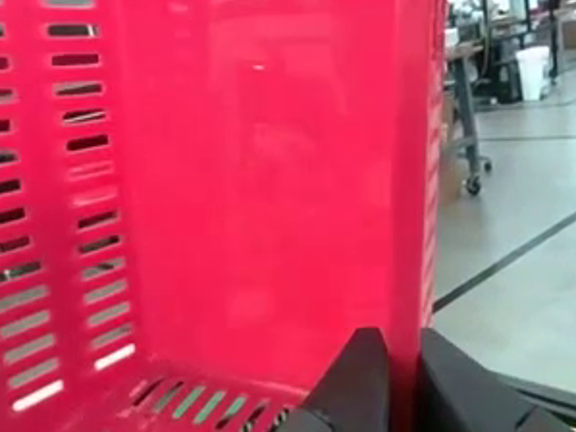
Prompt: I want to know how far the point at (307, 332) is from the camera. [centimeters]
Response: It's 17.2 centimeters away.

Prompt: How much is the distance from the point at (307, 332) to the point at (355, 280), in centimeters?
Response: Estimated: 2.2 centimeters.

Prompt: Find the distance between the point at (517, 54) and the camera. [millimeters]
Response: The camera is 5481 millimeters from the point at (517, 54).

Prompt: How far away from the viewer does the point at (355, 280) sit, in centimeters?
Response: Close to 16.2 centimeters.

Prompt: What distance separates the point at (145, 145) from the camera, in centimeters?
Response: I'd estimate 18.4 centimeters.

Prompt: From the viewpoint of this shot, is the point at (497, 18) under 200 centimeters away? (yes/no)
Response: No.

